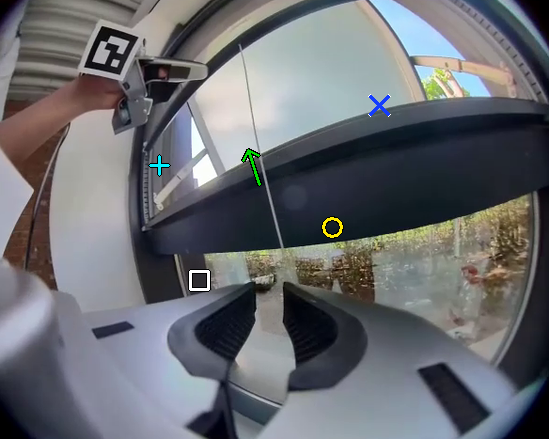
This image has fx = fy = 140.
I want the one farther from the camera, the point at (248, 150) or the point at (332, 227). The point at (248, 150)
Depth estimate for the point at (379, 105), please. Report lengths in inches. 11.9 inches
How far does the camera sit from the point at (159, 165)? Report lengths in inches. 14.1 inches
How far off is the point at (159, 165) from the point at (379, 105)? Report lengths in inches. 28.0 inches
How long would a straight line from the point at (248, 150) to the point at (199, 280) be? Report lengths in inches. 20.2 inches
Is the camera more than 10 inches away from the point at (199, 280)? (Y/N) Y
